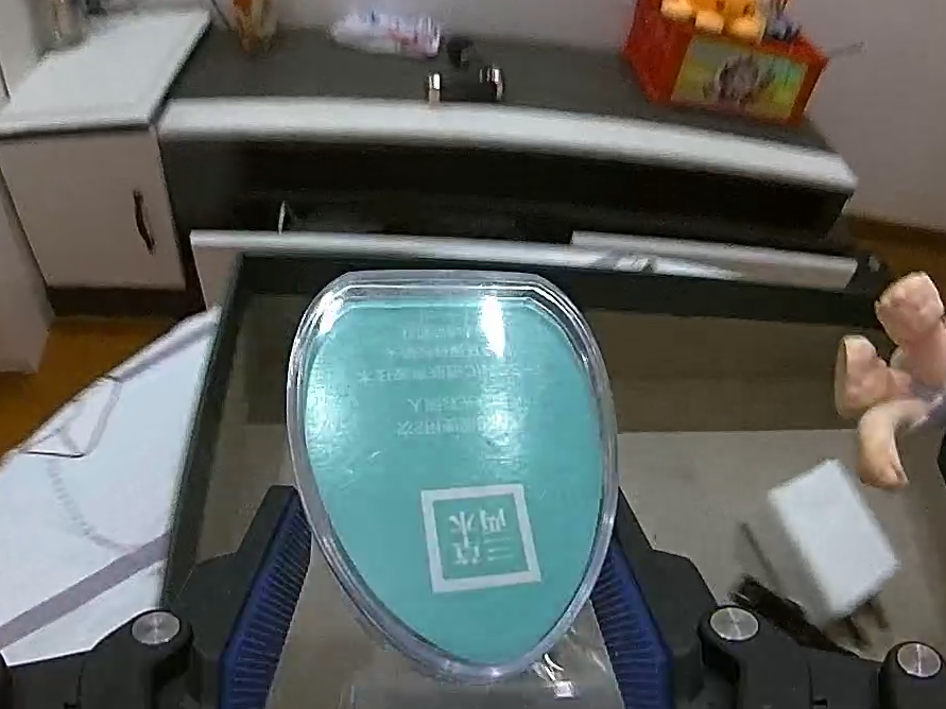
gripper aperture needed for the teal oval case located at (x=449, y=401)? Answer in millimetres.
49 millimeters
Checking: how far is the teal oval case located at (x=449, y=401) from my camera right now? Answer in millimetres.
101 millimeters
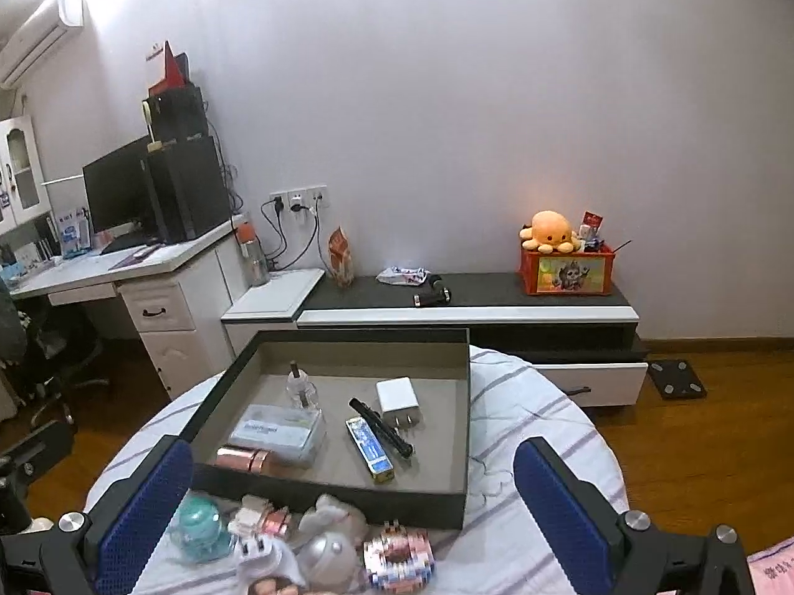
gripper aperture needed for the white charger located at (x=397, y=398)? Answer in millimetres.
41 millimeters
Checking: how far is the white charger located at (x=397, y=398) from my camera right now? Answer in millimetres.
404 millimeters
